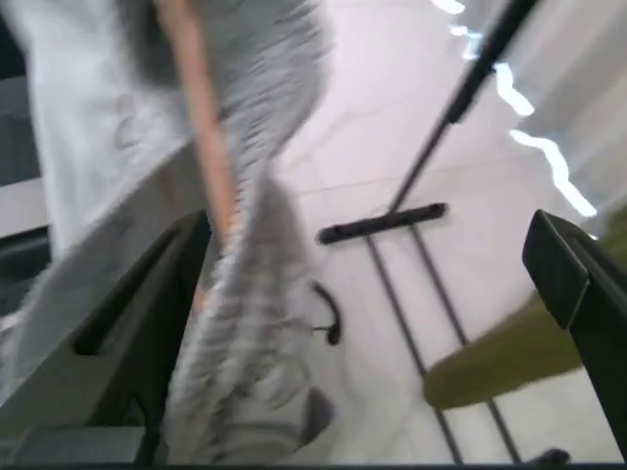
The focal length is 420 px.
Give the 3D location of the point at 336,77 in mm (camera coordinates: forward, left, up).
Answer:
(1455, -82, 548)

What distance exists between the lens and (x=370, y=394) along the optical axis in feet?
3.354

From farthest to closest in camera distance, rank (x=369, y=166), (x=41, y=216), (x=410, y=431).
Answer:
(x=369, y=166) > (x=410, y=431) > (x=41, y=216)

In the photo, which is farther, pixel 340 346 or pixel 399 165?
pixel 399 165

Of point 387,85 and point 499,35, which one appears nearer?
point 499,35

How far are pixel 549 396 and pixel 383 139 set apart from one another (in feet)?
2.940

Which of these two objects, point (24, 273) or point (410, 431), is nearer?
point (24, 273)

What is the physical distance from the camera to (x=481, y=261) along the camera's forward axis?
1.230 m

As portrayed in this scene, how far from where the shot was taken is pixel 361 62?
1515 millimetres

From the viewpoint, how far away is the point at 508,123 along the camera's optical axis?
4.903 feet

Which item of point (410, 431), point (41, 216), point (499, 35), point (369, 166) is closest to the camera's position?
point (41, 216)

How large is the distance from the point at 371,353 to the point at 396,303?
15.3 cm

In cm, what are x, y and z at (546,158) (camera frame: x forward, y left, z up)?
(144.6, -83.3, 27.4)

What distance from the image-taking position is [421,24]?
65.15 inches

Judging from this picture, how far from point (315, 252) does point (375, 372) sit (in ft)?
1.156

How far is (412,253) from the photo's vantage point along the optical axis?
1.202m

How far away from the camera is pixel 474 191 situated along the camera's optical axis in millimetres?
1341

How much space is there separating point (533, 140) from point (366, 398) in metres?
1.096

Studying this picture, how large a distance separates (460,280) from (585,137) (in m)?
0.656

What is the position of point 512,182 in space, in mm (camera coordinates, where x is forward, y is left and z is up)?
(1379, -674, 180)

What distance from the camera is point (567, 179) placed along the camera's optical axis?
54.98 inches

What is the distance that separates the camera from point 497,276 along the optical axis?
1216 mm

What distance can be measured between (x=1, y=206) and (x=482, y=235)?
3.930 ft
